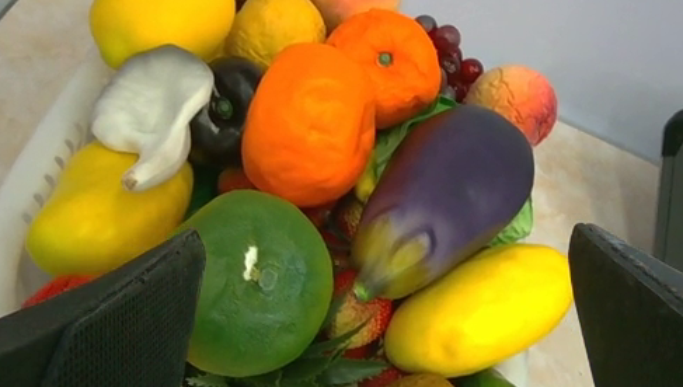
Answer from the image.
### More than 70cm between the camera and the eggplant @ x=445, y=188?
no

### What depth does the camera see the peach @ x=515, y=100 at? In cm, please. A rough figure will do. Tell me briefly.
40cm from the camera.

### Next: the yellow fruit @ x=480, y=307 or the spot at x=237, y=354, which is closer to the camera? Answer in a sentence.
The nearer one is the spot at x=237, y=354.

